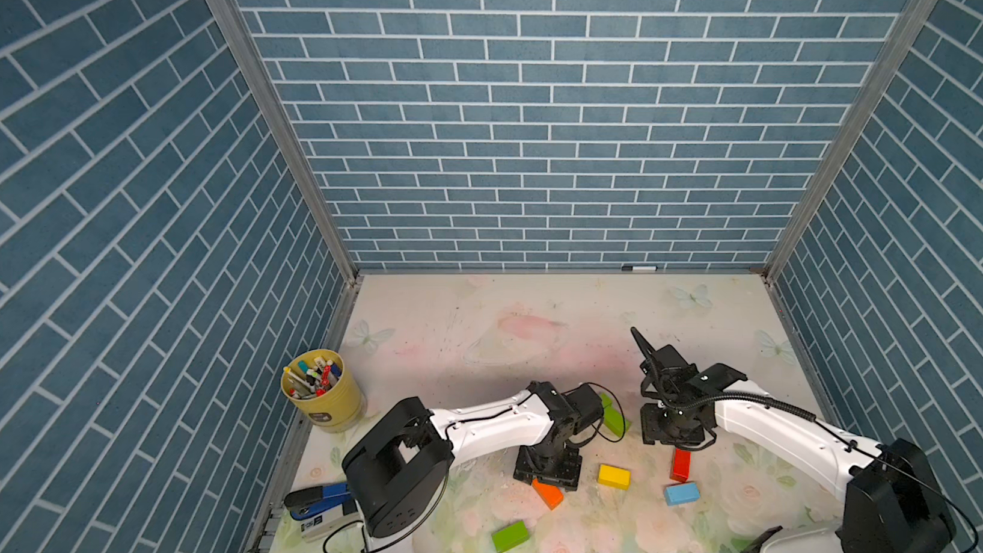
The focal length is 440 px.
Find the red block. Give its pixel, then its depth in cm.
(680, 467), 87.7 cm
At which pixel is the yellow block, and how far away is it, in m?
(608, 475), 0.859 m
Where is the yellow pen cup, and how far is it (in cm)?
(317, 383), 89.9 cm
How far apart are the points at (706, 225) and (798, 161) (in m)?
0.24
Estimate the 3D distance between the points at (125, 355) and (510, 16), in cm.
79.2
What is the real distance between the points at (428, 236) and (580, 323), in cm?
46.8
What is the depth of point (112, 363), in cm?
57.5
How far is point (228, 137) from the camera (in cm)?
80.1
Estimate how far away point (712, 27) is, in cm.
80.4
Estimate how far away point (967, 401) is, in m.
0.69
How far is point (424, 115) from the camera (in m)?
0.93
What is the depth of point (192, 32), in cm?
71.4
